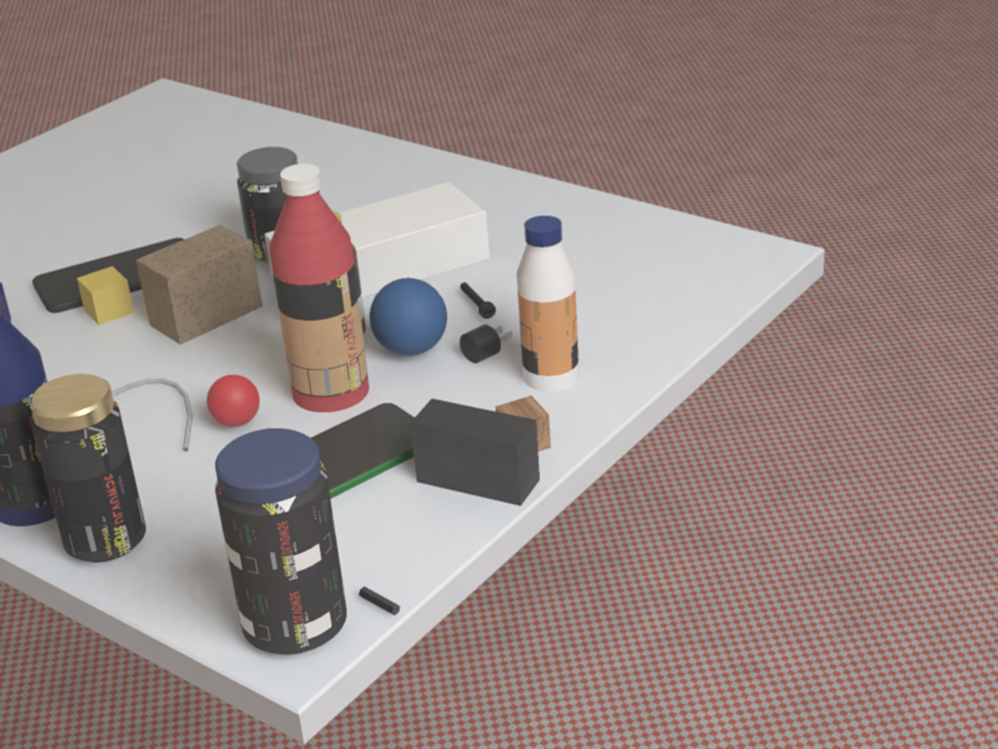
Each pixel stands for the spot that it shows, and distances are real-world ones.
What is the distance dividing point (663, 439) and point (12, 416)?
4.781 ft

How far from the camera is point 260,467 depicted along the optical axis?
101.2cm

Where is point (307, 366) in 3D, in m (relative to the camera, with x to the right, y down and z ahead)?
(-0.154, -0.007, 1.297)

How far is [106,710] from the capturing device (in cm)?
205.6

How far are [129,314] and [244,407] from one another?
9.82 inches

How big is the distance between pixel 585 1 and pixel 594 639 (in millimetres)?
2456

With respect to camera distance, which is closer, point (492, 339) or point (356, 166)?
point (492, 339)

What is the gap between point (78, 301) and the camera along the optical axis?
149.2 cm

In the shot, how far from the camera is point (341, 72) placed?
3.868m

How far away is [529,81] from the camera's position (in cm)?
374.6

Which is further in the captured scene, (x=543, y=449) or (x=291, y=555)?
(x=543, y=449)

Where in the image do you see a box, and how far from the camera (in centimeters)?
(200, 284), 141.7 centimeters

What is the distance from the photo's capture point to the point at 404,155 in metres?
1.738

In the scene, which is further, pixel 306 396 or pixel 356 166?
pixel 356 166

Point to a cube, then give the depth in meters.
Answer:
[105,295], 1.457 meters

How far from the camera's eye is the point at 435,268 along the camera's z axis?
1501 millimetres

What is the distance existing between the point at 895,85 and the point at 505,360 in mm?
2471

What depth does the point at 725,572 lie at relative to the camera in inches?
86.92

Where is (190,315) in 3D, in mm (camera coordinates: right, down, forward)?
(-272, -52, 1422)
